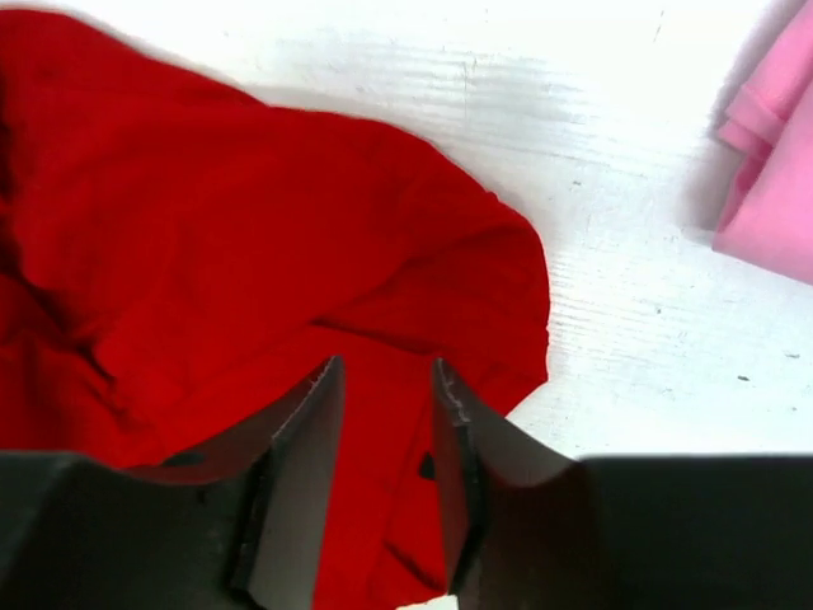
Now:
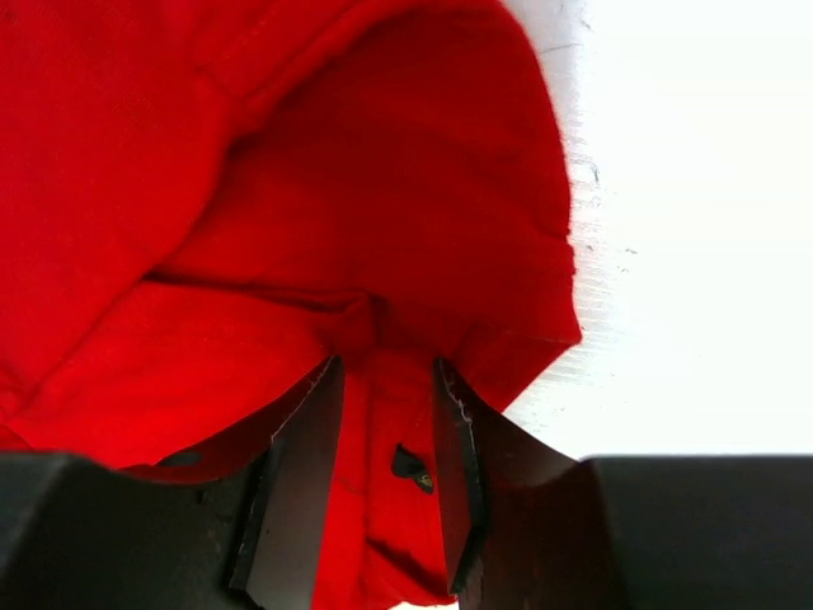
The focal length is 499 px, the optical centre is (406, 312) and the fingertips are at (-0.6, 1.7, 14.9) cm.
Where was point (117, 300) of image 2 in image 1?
[284, 334]
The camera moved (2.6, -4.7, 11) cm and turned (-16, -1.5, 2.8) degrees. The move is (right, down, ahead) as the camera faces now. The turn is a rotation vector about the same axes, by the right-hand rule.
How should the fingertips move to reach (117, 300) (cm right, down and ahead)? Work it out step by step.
In image 1: (284, 334)
Lens distortion: small
With the camera's turn undone = (284, 334) rotated by (16, 1.5, -2.8) degrees = (293, 199)
Disparity in x = 293 - 117 = 176 px
Pixels from centre = 293 - 406 = -113 px
Depth = (focal length × move right - pixels from centre × move ahead) / disparity = (499 × 2.6 - (-113) × 11) / 176 = (1297.4 - (-1243)) / 176 = 2540.4 / 176 = 14.4 cm
Right of the camera = (x - centre x) × depth / focal length = (117 - 406) × 14.4 / 499 = -8.3 cm
Down from the camera = (y - centre y) × depth / focal length = (300 - 312) × 14.4 / 499 = -0.3 cm
Offset = (right, down, depth) - fingertips = (-8.3, -0.3, 14.4) - (-0.6, 1.7, 14.9) = (-7.7, -2.0, -0.5) cm
Is that point where the fingertips would close? no
